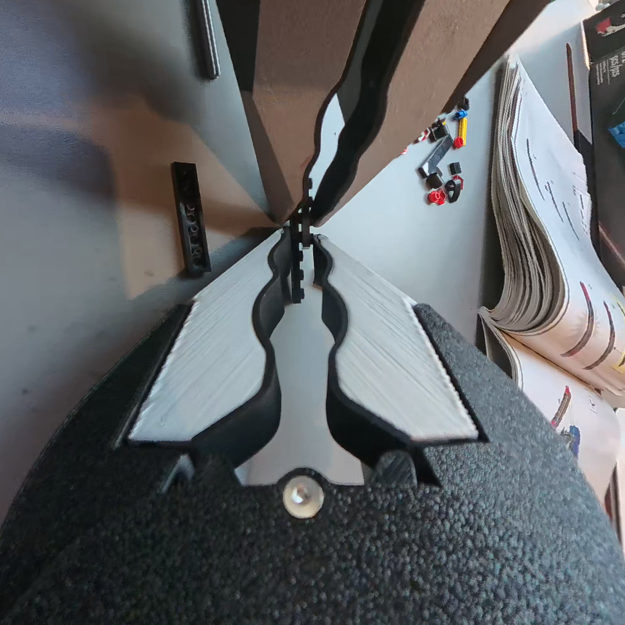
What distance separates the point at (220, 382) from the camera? About 7.6 centimetres from the camera.
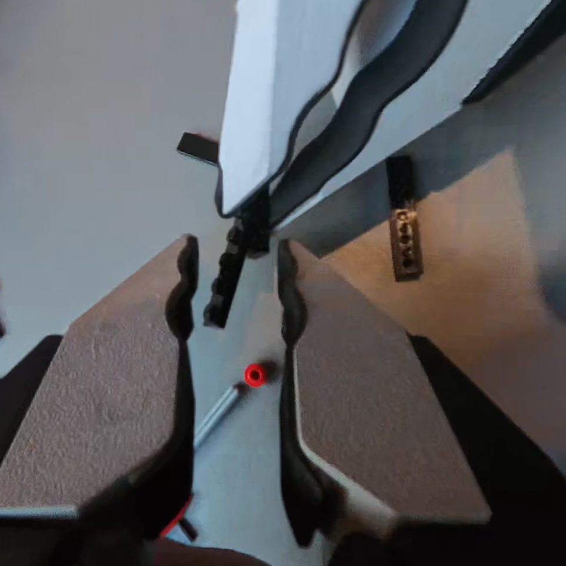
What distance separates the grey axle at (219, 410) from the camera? About 15.7 centimetres from the camera.
